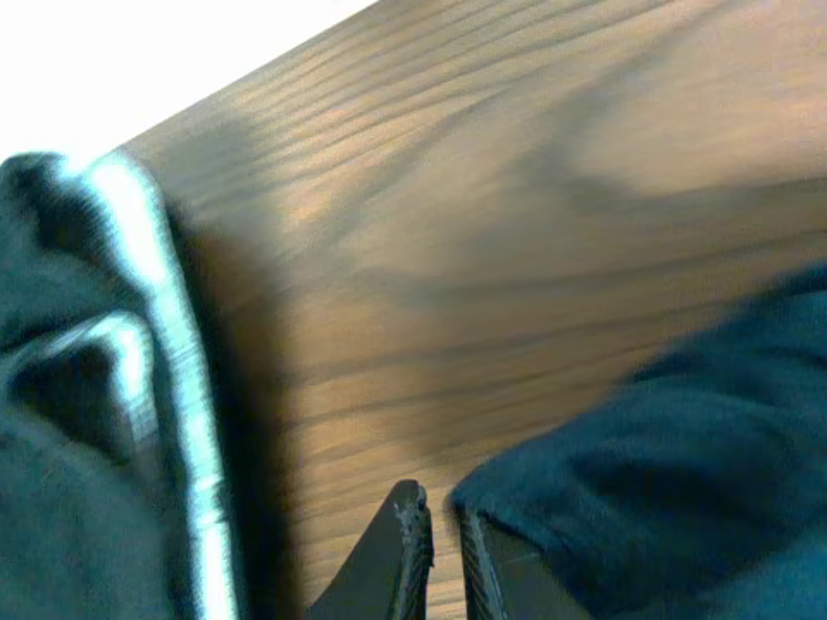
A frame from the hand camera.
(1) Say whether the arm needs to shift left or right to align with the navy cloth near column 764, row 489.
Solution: Hmm, right.
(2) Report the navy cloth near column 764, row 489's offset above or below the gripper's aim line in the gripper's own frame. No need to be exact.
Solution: Move the gripper 3 centimetres down.
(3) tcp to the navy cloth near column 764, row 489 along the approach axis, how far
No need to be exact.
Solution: 3 centimetres more.
